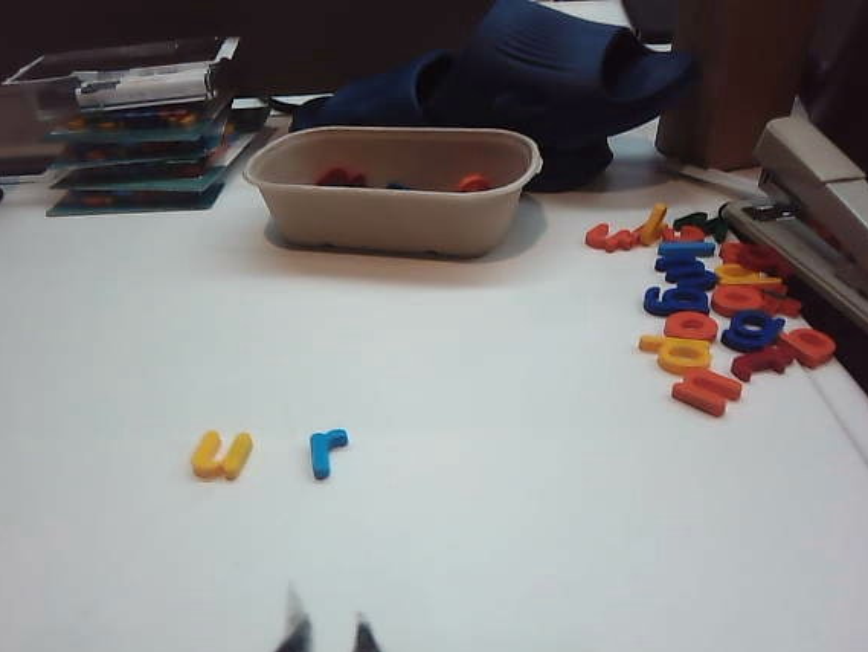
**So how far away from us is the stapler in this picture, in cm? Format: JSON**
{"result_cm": 37.5}

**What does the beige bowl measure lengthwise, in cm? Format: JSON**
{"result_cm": 16.4}

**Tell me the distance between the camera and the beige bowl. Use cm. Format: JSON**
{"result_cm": 40.7}

